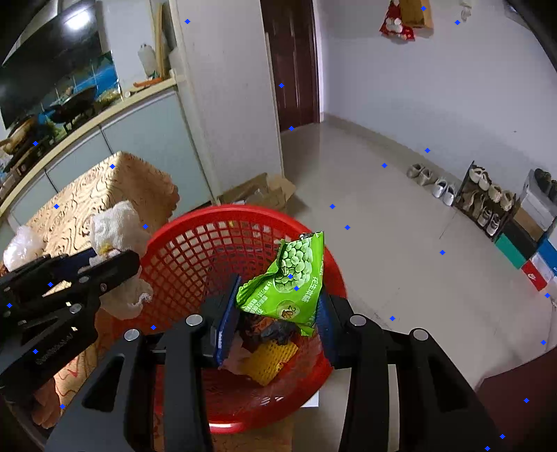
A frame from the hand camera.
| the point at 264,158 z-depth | 0.918 m |
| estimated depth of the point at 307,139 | 1.739 m |
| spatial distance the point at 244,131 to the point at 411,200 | 1.039 m |
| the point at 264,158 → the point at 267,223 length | 0.773 m |
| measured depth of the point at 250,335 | 0.232 m |
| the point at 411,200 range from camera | 1.125 m |
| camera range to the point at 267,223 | 0.209 m |
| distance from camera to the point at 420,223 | 1.000 m |
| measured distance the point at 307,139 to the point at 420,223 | 1.177 m |
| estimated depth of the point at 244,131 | 0.783 m |
